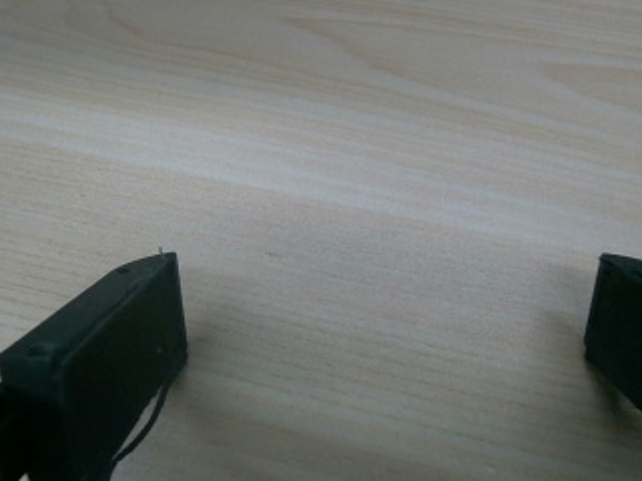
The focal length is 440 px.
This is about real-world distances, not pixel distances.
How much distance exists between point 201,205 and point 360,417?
6.7cm

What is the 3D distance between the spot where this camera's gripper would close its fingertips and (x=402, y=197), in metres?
0.020

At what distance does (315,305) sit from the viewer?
0.104m

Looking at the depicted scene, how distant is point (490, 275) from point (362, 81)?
0.073 m

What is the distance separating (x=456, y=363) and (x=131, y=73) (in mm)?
131

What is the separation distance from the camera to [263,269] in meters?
0.109

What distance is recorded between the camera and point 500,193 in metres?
0.115

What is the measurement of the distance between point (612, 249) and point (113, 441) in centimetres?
11.4

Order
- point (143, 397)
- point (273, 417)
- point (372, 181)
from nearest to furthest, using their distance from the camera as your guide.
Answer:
point (143, 397) → point (273, 417) → point (372, 181)

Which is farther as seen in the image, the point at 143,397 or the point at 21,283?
the point at 21,283

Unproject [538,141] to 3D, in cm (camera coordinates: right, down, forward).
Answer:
(6.3, -2.9, 12.2)

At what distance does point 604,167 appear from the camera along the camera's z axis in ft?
0.383

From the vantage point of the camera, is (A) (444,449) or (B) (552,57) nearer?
(A) (444,449)

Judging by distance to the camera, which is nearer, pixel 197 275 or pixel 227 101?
pixel 197 275

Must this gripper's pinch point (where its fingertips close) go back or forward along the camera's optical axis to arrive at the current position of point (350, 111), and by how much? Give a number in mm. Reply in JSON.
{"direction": "forward", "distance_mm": 19}

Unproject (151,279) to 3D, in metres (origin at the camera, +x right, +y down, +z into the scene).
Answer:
(-0.027, 0.006, 0.072)

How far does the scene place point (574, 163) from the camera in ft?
0.387

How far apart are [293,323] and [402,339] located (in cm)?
2.5

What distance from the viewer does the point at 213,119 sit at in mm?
132

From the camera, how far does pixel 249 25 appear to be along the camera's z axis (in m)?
0.151

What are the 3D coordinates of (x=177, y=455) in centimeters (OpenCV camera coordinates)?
(-2.9, 4.4, 9.1)

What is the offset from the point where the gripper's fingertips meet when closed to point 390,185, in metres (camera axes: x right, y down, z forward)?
(0.003, -0.021, 0.006)

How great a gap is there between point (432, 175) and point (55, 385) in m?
0.097

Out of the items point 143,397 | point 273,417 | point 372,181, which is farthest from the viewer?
point 372,181

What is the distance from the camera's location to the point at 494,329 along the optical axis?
9.8 centimetres

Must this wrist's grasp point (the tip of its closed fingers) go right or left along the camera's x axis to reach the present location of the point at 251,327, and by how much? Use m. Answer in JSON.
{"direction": "left", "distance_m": 0.031}

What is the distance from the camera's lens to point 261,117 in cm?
13.2
